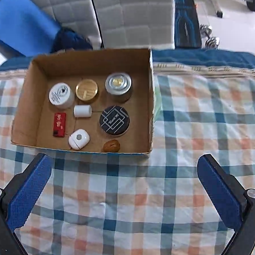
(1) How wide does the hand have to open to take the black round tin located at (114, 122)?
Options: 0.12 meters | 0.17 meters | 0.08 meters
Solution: 0.08 meters
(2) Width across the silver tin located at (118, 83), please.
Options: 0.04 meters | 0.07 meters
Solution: 0.07 meters
